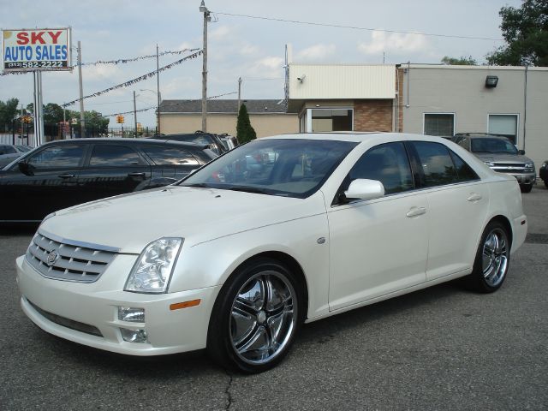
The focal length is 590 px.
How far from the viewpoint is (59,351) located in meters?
3.97

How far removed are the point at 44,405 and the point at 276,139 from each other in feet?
9.58

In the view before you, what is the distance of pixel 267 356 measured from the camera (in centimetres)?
377

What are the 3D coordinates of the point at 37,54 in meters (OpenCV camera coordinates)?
(-11.24, -7.17, 27.80)

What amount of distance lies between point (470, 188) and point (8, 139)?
43.7m

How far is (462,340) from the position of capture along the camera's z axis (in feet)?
14.3

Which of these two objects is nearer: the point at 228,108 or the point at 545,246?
the point at 545,246

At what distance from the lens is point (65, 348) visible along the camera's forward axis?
4.00m

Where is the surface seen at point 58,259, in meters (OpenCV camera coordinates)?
(-1.33, 0.33, 3.62)

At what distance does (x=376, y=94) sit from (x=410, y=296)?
18.2m

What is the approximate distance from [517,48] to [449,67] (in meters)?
23.9

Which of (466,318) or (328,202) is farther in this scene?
(466,318)

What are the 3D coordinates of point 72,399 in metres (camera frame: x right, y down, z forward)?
(-1.13, 1.08, 3.27)

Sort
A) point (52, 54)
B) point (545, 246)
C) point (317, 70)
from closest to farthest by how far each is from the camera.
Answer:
1. point (545, 246)
2. point (317, 70)
3. point (52, 54)

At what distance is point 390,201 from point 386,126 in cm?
1970

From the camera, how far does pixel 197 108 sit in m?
68.2

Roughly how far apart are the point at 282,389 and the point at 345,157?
185cm

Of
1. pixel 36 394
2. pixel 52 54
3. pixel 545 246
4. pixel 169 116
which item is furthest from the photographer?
pixel 169 116

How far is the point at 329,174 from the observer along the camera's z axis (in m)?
4.35

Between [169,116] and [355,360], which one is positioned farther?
[169,116]

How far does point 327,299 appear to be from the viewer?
409cm

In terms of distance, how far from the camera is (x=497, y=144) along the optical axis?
59.9 feet

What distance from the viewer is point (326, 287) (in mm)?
4062
